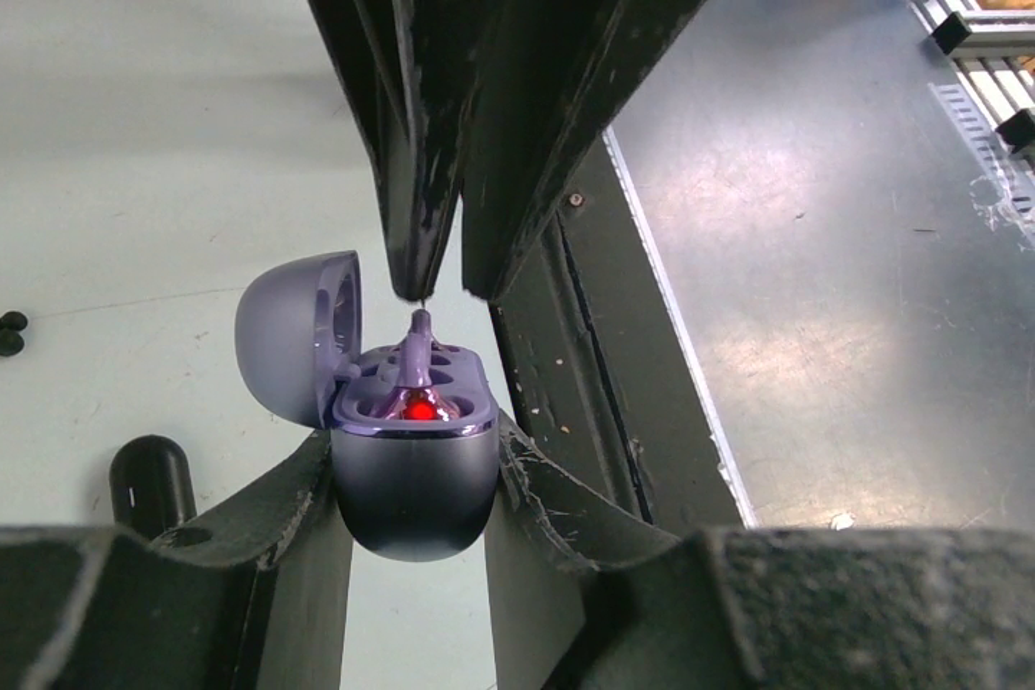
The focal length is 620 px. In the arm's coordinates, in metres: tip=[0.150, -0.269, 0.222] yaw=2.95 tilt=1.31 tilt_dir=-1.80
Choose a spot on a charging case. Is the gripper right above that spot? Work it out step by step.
Charging case: at (414, 467)
Going straight down, the gripper lands at: (423, 424)
Gap right in the picture ≈ -0.007 m
Gap up in the picture ≈ -0.024 m
Picture right, in the arm's axes = (cos(yaw), sin(yaw)) = (cos(2.95), sin(2.95)) = (-0.982, 0.190)
Picture up, in the arm's axes = (-sin(yaw), cos(yaw)) = (-0.190, -0.982)
Move = gap right · picture right + gap up · picture up = -0.007 · (-0.982, 0.190) + (-0.024) · (-0.190, -0.982) = (0.011, 0.022) m
Goal = tip + move = (0.150, -0.269) + (0.011, 0.022) = (0.161, -0.247) m
Length of the move = √(0.011² + 0.022²) = 0.025 m
Lined up (within 0.02 m)? 0.025 ≥ 0.02, so no
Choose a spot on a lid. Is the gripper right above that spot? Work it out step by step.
Lid: at (301, 302)
Going straight down, the gripper lands at: (423, 424)
Gap right in the picture ≈ -0.025 m
Gap up in the picture ≈ 0.000 m
Picture right, in the arm's axes = (cos(yaw), sin(yaw)) = (cos(2.95), sin(2.95)) = (-0.982, 0.190)
Picture up, in the arm's axes = (-sin(yaw), cos(yaw)) = (-0.190, -0.982)
Move = gap right · picture right + gap up · picture up = -0.025 · (-0.982, 0.190) + 0.000 · (-0.190, -0.982) = (0.025, -0.005) m
Goal = tip + move = (0.150, -0.269) + (0.025, -0.005) = (0.175, -0.274) m
Length of the move = √(0.025² + (-0.005)²) = 0.025 m
Lined up (within 0.02 m)? 0.025 ≥ 0.02, so no
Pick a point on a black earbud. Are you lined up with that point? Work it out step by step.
Black earbud: at (5, 341)
Going straight down, the gripper lands at: (423, 424)
Gap right in the picture ≈ -0.219 m
Gap up in the picture ≈ 0.107 m
Picture right, in the arm's axes = (cos(yaw), sin(yaw)) = (cos(2.95), sin(2.95)) = (-0.982, 0.190)
Picture up, in the arm's axes = (-sin(yaw), cos(yaw)) = (-0.190, -0.982)
Move = gap right · picture right + gap up · picture up = -0.219 · (-0.982, 0.190) + 0.107 · (-0.190, -0.982) = (0.195, -0.147) m
Goal = tip + move = (0.150, -0.269) + (0.195, -0.147) = (0.345, -0.416) m
Length of the move = √(0.195² + (-0.147)²) = 0.244 m
Lined up (within 0.02 m)? 0.244 ≥ 0.02, so no
